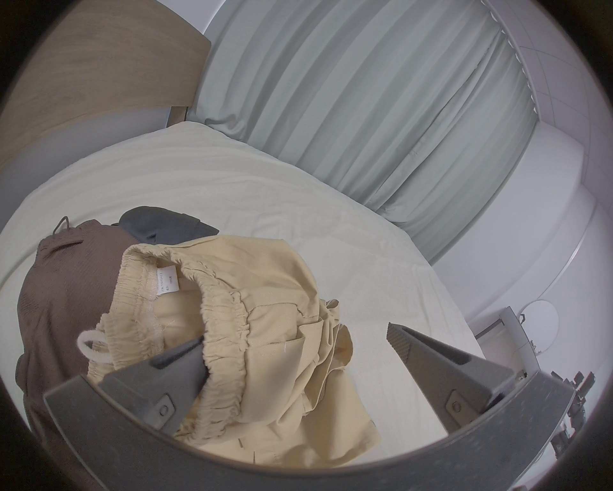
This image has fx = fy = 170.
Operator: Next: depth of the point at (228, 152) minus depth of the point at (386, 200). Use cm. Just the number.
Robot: -61.7
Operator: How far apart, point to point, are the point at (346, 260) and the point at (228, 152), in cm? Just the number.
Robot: 63.3
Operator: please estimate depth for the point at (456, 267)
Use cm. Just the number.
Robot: 149.7
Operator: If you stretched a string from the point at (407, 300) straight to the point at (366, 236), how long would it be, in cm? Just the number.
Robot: 32.7
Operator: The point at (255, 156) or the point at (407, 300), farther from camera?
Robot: point at (255, 156)
